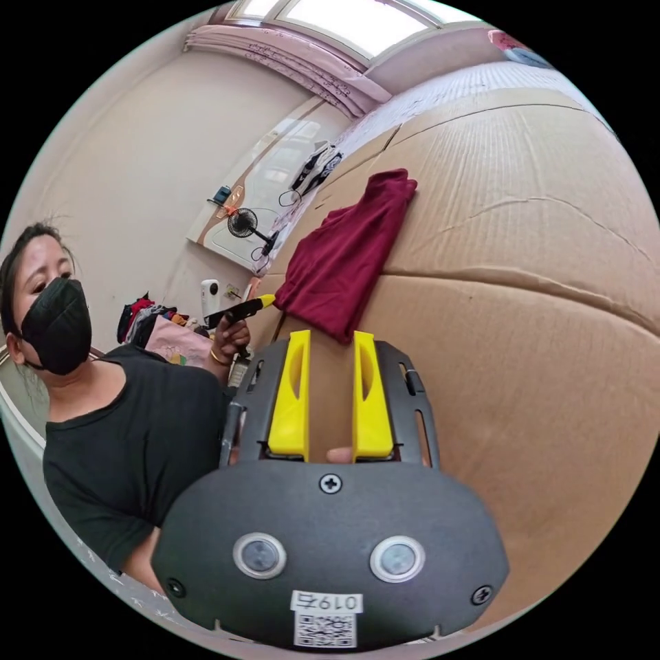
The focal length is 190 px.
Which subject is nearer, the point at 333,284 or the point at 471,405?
the point at 471,405

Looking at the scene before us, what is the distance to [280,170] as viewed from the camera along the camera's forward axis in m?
1.48

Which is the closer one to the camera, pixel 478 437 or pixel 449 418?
pixel 478 437

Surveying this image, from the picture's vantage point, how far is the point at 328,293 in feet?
1.14

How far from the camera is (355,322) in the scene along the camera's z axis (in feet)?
0.93

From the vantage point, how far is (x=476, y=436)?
0.387 feet

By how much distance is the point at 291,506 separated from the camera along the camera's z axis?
40 millimetres

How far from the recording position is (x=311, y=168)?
110.0 cm

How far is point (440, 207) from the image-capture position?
0.23m

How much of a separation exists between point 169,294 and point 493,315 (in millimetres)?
2288

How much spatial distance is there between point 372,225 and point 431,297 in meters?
0.18

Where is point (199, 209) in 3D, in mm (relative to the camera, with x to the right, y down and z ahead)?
(-1293, -1253, 1395)

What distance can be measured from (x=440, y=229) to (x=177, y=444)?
55.8 cm

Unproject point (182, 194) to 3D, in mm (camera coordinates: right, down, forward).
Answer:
(-1497, -1428, 1276)

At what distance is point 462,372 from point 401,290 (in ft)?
0.44

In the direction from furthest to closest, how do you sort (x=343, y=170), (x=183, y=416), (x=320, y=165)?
1. (x=320, y=165)
2. (x=343, y=170)
3. (x=183, y=416)

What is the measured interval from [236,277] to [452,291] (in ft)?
6.50

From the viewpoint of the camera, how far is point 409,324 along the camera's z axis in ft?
0.71

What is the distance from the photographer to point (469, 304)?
0.16m

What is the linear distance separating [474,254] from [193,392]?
564 mm

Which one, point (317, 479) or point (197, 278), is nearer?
point (317, 479)

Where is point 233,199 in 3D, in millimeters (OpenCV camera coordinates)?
(-919, -1289, 1416)

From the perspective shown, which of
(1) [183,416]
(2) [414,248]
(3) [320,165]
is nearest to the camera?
(2) [414,248]
